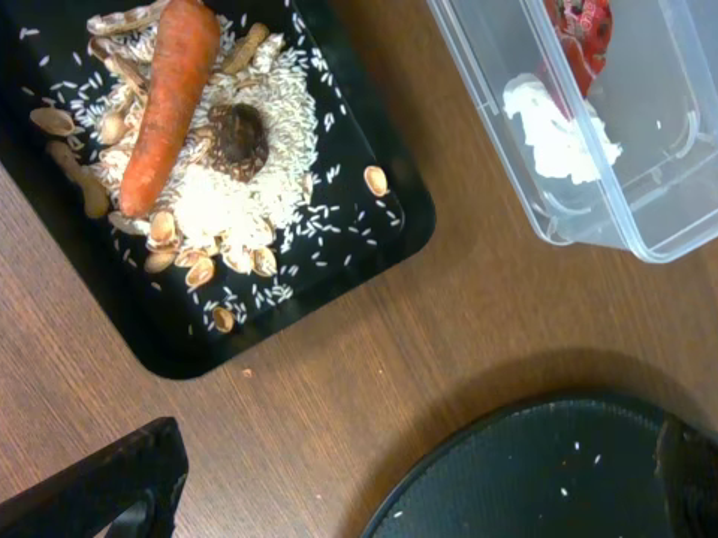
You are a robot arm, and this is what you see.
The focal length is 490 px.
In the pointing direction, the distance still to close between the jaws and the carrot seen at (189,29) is 21.7 cm.
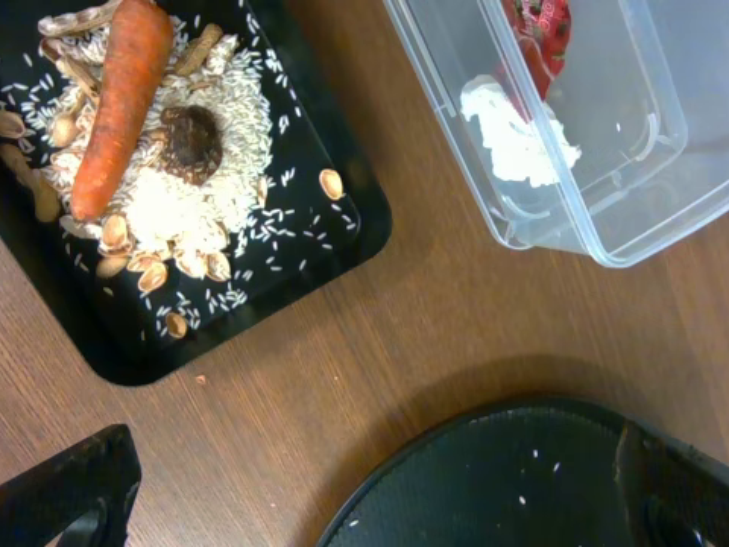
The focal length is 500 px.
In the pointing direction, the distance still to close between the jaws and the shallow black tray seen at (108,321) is 17.9 cm.
